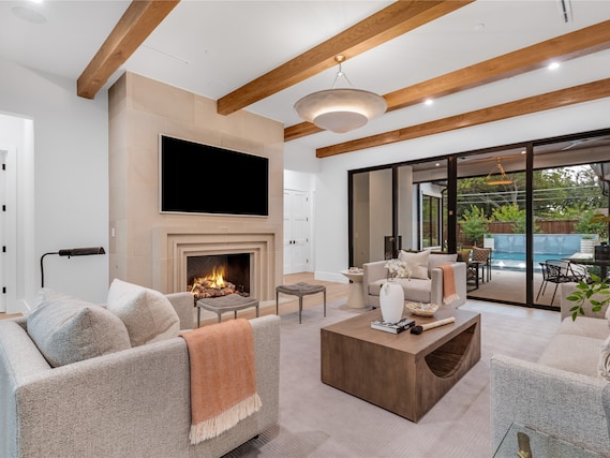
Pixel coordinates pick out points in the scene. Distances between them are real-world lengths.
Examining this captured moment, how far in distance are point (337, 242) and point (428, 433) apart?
5412 mm

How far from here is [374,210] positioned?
679cm

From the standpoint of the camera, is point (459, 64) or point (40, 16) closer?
point (40, 16)

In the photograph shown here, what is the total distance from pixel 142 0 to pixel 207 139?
211cm

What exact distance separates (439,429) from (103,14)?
12.9 ft

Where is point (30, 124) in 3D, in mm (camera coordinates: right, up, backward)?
(-3309, 1257, -4088)

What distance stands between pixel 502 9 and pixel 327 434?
3.30 metres

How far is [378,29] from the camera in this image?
2.60 m

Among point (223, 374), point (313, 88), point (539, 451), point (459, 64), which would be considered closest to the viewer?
point (539, 451)

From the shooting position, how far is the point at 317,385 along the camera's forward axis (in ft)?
7.88

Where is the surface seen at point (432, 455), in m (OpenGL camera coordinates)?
(0.65, -1.15, -1.65)

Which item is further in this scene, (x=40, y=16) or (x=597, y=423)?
(x=40, y=16)

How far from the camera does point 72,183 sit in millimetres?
4032

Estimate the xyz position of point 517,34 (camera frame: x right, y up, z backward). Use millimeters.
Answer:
(1906, 1739, -2889)

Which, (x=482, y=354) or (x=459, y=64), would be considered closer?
(x=482, y=354)

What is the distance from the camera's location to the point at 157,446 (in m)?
1.32

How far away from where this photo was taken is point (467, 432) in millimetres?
1827

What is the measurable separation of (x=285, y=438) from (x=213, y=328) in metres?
0.82

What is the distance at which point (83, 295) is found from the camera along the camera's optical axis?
4118 mm

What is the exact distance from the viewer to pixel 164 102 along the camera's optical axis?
4101 millimetres

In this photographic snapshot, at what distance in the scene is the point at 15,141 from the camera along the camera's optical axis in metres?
4.41

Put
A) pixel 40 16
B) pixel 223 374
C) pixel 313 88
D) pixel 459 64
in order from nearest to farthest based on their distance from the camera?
pixel 223 374 → pixel 40 16 → pixel 459 64 → pixel 313 88

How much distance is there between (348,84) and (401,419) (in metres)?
3.49
